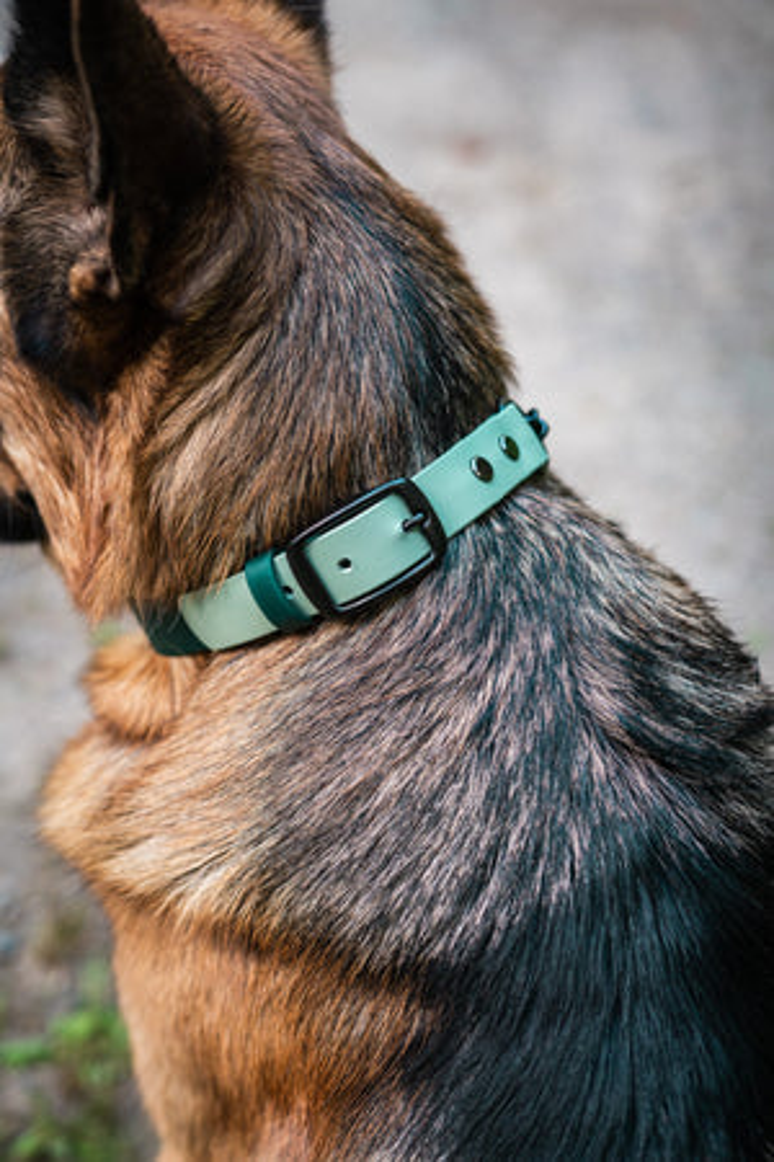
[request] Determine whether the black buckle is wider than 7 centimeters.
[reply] No.
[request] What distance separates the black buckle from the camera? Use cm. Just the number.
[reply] 49.6
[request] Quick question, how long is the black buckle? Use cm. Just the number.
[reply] 4.8
